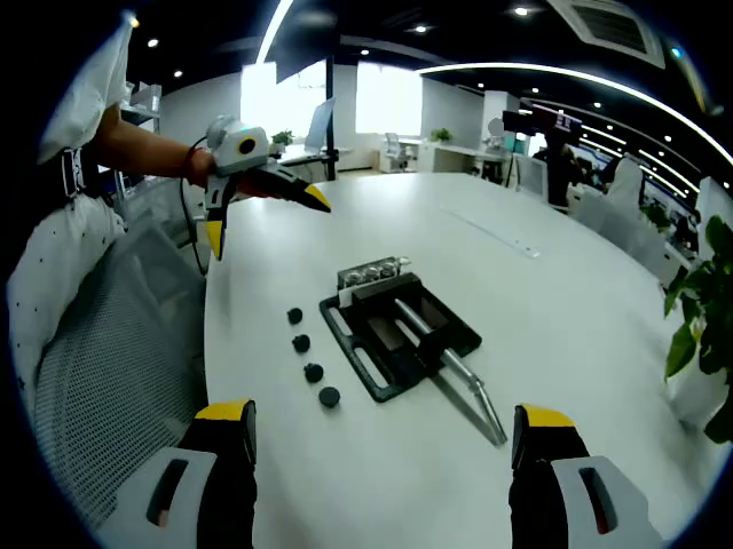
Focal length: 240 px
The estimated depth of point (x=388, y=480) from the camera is 14 centimeters.
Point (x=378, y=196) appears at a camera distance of 67 centimeters.
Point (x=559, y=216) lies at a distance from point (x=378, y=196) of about 66 centimeters.
